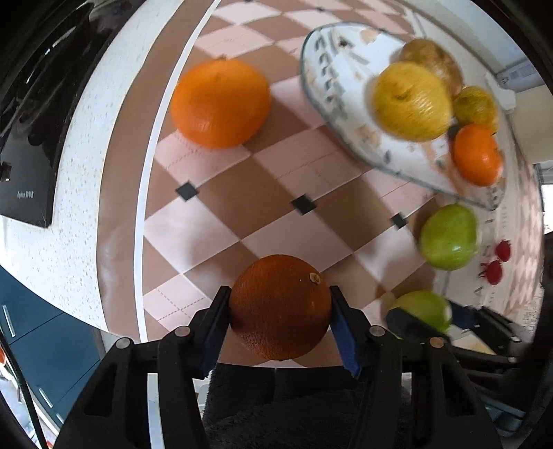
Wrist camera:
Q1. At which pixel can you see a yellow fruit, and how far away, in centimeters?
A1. (411, 102), 9 centimetres

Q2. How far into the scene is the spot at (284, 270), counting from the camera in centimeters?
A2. about 9 centimetres

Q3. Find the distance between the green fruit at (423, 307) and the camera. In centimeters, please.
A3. about 12 centimetres

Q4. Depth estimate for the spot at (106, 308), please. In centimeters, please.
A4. about 14 centimetres

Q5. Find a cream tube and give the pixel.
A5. No cream tube in view, so I can't say.

